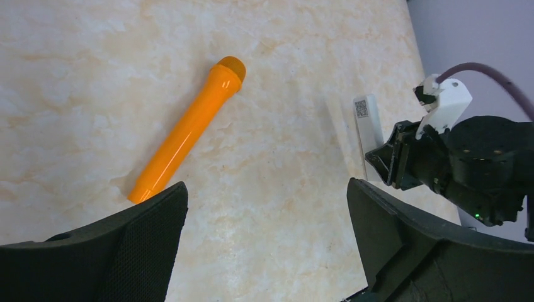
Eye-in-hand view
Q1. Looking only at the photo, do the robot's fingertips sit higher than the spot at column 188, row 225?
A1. yes

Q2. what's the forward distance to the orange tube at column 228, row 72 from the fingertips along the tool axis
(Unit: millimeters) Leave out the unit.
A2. 236

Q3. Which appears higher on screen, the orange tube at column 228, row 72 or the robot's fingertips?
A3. the orange tube at column 228, row 72

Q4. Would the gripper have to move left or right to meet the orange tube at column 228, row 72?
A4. left

